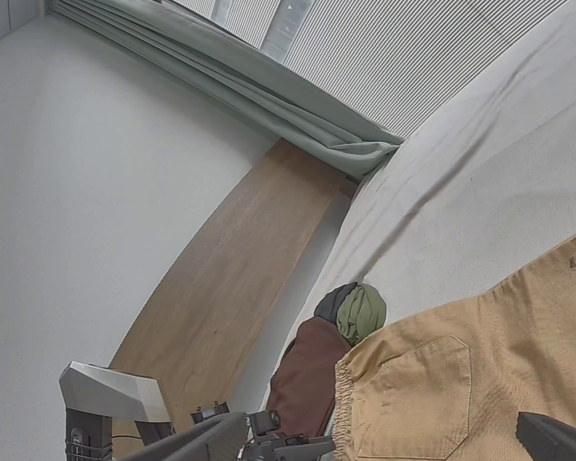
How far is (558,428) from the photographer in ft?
0.14

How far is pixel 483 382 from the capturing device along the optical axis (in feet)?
0.57

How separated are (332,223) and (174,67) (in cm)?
112.6

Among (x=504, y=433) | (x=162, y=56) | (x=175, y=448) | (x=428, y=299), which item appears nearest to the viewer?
(x=175, y=448)

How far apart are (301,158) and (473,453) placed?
4.608 ft

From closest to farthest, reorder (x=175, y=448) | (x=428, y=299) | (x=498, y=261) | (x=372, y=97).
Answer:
(x=175, y=448) → (x=498, y=261) → (x=428, y=299) → (x=372, y=97)

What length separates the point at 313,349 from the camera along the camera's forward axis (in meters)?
0.55

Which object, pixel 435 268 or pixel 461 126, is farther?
pixel 461 126

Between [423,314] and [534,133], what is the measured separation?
0.34 metres

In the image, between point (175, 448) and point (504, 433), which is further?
point (504, 433)

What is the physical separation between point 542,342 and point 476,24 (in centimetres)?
116.2

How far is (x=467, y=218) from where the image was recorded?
0.38 metres

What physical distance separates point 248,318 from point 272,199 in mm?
527

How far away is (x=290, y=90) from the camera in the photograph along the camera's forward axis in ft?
4.12

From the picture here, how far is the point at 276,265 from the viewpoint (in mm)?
1136

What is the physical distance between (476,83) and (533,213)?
30.46 inches

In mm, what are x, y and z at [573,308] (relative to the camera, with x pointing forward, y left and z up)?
(140, -214, -54)

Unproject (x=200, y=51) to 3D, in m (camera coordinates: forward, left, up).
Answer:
(1.311, 0.457, 0.844)

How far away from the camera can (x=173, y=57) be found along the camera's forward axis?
1.38 m

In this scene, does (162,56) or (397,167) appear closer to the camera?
(397,167)

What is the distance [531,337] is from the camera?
0.16 metres

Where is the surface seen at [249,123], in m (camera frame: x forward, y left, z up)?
(1.470, 0.211, 0.533)

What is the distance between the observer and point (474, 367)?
19.3 cm
